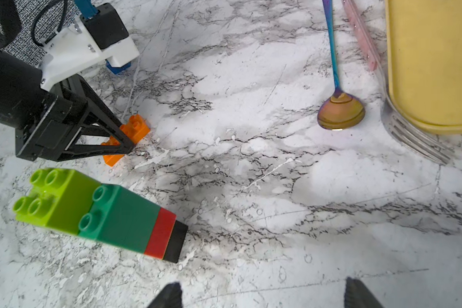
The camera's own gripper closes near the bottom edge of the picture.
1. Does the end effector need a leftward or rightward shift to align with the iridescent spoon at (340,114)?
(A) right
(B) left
A
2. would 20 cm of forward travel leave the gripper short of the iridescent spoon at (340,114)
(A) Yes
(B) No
B
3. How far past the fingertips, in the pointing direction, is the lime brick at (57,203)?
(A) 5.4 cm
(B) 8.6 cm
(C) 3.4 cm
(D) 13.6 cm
A
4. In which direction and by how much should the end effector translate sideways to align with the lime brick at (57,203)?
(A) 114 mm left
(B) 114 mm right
A
